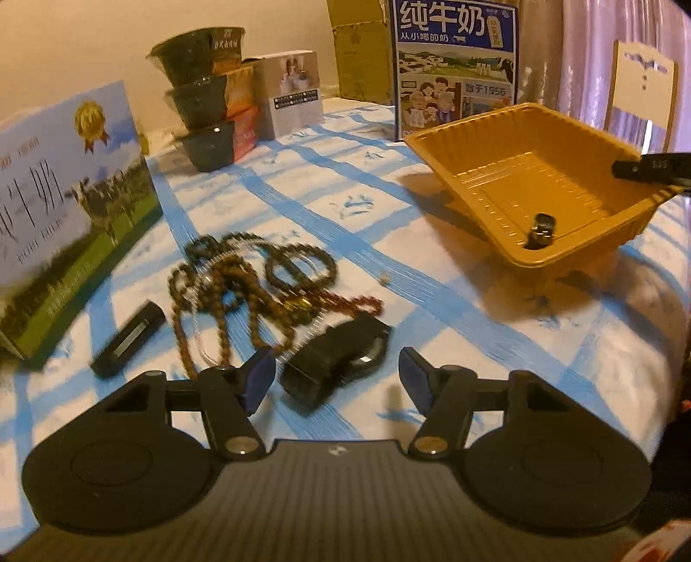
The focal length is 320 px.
is the camera less than 40 centimeters away from the spot at (325, 313)
Yes or no? -> Yes
Is the spot at (272, 290) out past 55 centimeters from the camera? Yes or no? -> No
between the spot at (280, 265) and the spot at (329, 472) which is further from camera
Reply in plain English. -> Of the spot at (280, 265) and the spot at (329, 472), the more remote from the camera is the spot at (280, 265).
Estimate the camera's range to the spot at (287, 288). Report lengths in cm. Reply in plain English. -> The spot at (287, 288) has a depth from the camera of 23.7 centimeters.
depth check: the spot at (554, 59) vs the spot at (188, 303), which is farther
Reply in plain English. -> Of the spot at (554, 59) and the spot at (188, 303), the one farther from the camera is the spot at (554, 59).
